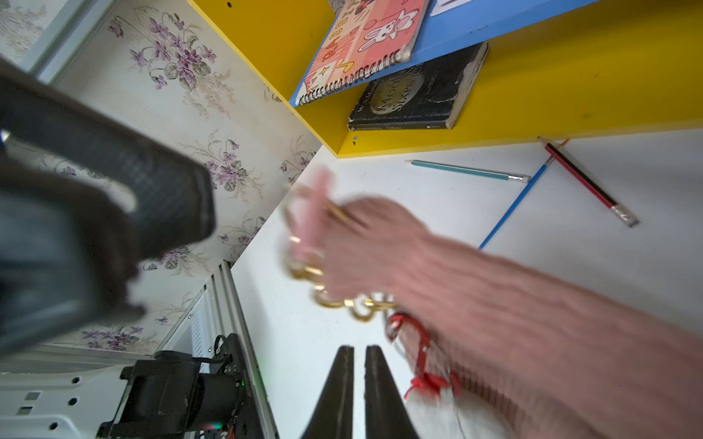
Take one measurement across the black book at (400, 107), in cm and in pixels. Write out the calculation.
Physical size ≈ 22.2 cm
Edge pixels: (348, 126), (473, 82)
Apparent size = sqrt((473 - 348)^2 + (126 - 82)^2) = 133 px
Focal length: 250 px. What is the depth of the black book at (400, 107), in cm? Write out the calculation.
Depth = focal length * physical size / apparent size = 250 * 22.2 / 133 = 41.7 cm
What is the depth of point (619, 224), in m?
0.209
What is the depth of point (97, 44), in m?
0.383
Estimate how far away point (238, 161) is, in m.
0.551
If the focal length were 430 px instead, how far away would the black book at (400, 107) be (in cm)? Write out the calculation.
Depth = focal length * physical size / apparent size = 430 * 22.2 / 133 = 71.8 cm
